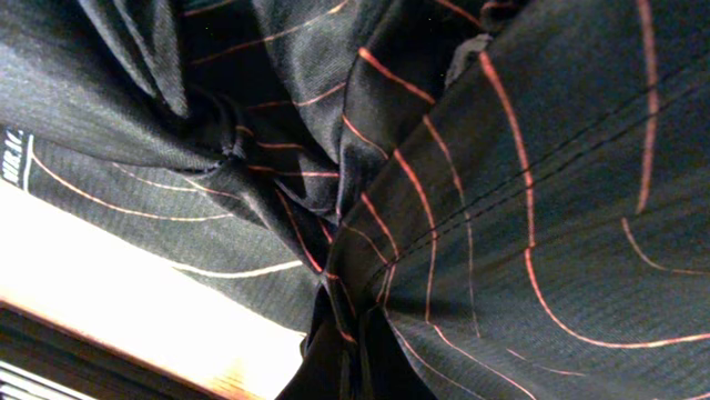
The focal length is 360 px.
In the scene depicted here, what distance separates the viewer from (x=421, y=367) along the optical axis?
119mm

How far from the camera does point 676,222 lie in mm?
74

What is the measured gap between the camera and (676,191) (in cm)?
7.0

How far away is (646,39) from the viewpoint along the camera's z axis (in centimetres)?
5.7

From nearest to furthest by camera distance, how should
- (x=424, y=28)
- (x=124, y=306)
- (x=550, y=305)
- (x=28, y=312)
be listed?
(x=424, y=28) < (x=550, y=305) < (x=124, y=306) < (x=28, y=312)

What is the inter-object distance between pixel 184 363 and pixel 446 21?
0.176 metres

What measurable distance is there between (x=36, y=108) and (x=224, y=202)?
1.72 inches

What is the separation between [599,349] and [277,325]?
3.95 inches

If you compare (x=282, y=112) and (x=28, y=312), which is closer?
(x=282, y=112)

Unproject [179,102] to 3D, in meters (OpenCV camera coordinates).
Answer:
(-0.037, -0.020, 0.076)

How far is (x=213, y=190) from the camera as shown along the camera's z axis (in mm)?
89

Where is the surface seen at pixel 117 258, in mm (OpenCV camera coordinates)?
(-84, 21, 128)

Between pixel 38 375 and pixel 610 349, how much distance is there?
9.09 inches

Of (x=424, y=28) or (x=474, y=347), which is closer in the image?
(x=424, y=28)

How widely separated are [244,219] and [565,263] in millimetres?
81

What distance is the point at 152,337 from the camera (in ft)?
0.515

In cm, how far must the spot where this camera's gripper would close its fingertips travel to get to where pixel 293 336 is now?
4.8

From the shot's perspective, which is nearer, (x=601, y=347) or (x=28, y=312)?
(x=601, y=347)

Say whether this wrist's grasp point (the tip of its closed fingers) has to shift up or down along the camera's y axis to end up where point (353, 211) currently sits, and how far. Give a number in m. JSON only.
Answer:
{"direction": "up", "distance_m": 0.032}

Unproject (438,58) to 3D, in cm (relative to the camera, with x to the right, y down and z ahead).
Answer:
(1.6, -2.6, 6.7)

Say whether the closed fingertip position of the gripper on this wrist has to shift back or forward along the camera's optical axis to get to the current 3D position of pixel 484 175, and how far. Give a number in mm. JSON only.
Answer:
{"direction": "back", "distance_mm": 19}

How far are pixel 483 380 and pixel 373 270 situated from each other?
0.063 metres

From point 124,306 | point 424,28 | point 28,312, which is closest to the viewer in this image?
point 424,28

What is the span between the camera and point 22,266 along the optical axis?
0.144 metres

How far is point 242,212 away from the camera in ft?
0.311

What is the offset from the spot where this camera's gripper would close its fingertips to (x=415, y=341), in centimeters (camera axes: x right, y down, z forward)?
(1.9, 0.9, 1.4)

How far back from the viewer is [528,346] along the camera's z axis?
0.330ft
